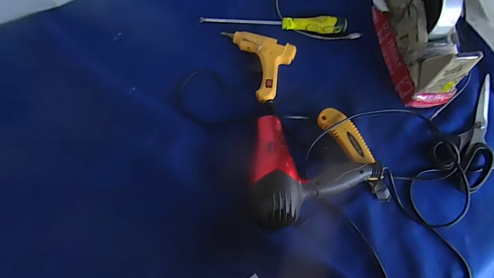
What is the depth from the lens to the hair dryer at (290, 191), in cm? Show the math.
Opposite edges: (251, 173), (383, 173)
True span across the view ~ 17.4 cm
Span in the image = 383 - 251 = 132 px
Focal length ~ 290 px
Depth = focal length * true span / span in the image = 290 * 17.4 / 132 = 38.2 cm
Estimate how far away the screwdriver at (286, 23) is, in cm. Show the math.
Opposite edges: (200, 21), (347, 21)
True span across the view ~ 25.4 cm
Span in the image = 347 - 200 = 147 px
Depth = focal length * true span / span in the image = 290 * 25.4 / 147 = 50.1 cm
